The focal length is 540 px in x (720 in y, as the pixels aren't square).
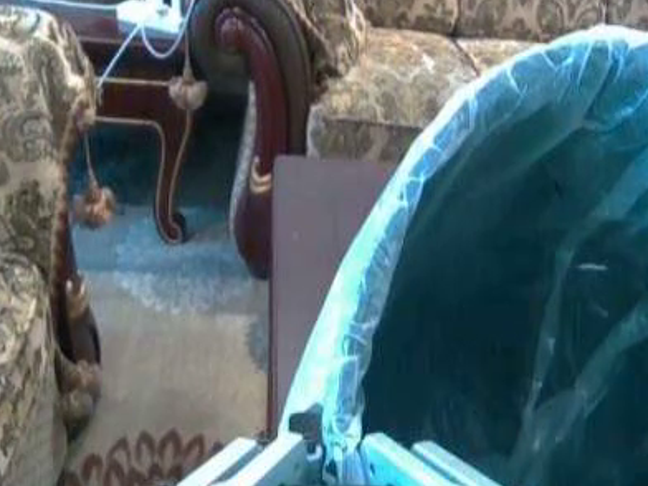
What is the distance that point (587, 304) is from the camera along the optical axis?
286 millimetres

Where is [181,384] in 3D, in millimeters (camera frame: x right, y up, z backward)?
(-348, -256, -1286)

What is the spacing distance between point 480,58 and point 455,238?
158.6 centimetres

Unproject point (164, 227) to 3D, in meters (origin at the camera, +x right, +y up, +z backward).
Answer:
(-0.482, 0.037, -1.597)

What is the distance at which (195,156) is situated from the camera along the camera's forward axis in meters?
1.590

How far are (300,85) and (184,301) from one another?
550 millimetres

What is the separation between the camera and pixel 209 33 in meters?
1.321

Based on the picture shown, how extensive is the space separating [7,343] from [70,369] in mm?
298

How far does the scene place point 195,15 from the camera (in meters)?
1.306

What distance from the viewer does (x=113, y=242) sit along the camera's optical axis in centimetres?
162.9

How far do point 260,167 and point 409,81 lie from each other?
0.441m

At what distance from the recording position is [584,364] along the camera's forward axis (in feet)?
0.951

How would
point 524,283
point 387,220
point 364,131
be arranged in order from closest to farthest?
point 387,220
point 524,283
point 364,131

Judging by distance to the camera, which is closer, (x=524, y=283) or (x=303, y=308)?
(x=524, y=283)

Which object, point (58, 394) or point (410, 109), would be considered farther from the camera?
point (410, 109)

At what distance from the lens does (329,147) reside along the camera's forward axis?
139.9 centimetres

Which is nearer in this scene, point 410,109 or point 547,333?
point 547,333

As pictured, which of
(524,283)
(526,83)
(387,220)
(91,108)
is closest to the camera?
(387,220)

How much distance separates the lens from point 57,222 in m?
0.874

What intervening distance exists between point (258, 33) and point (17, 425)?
87.7cm

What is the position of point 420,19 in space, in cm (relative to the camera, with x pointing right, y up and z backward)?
(32.9, 57.7, -185.8)

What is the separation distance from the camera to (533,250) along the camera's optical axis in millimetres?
281

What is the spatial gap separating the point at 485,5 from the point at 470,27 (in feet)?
0.233
